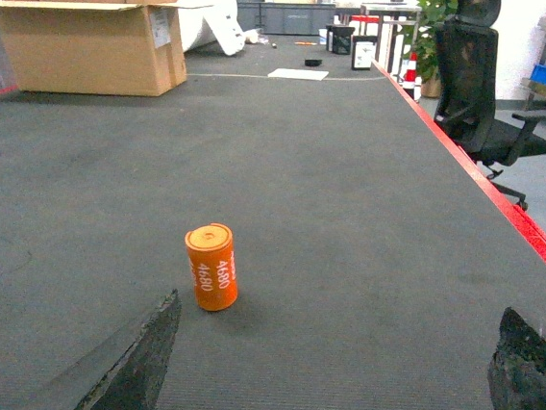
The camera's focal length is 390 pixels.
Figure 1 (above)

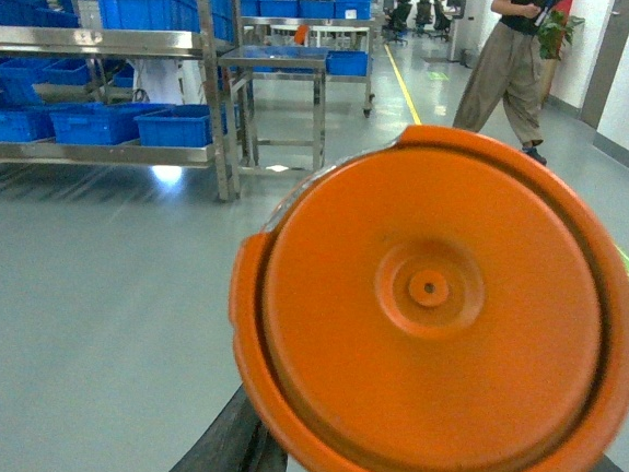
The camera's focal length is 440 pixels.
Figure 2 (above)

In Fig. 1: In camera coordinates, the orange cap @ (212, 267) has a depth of 369 millimeters.
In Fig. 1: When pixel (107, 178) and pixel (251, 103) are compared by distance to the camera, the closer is pixel (107, 178).
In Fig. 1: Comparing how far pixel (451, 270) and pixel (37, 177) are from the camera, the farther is pixel (37, 177).
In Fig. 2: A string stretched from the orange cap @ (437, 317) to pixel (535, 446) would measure 24 millimeters.
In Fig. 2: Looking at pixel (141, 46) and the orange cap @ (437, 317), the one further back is pixel (141, 46).
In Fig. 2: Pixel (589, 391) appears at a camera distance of 64 millimeters.
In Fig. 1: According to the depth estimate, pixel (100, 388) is 68 millimeters from the camera.
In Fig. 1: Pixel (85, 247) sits 505 millimeters from the camera.
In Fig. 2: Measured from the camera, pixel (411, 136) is 67 millimeters away.
